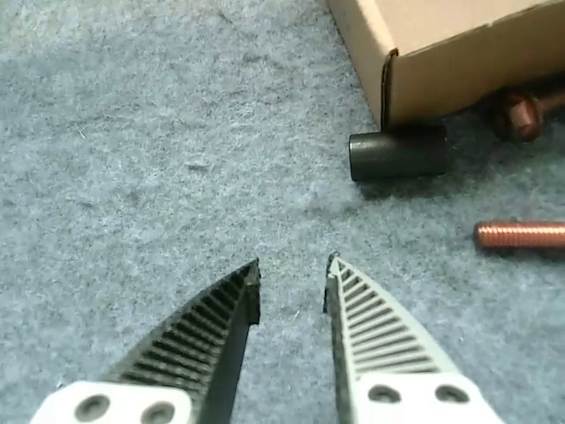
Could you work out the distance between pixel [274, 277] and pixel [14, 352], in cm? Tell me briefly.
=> Measured in 3D, the distance from pixel [274, 277] to pixel [14, 352] is 12.2 cm.
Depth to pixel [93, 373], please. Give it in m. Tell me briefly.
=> Pixel [93, 373] has a depth from the camera of 0.165 m.
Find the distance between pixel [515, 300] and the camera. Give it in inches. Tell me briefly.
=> Pixel [515, 300] sits 5.3 in from the camera.
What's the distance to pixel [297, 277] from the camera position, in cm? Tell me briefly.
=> Relative to the camera, pixel [297, 277] sits at a depth of 15.5 cm.
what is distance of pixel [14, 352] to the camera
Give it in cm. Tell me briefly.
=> The estimated depth of pixel [14, 352] from the camera is 17.6 cm.
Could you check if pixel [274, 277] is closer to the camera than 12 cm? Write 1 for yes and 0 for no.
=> 0
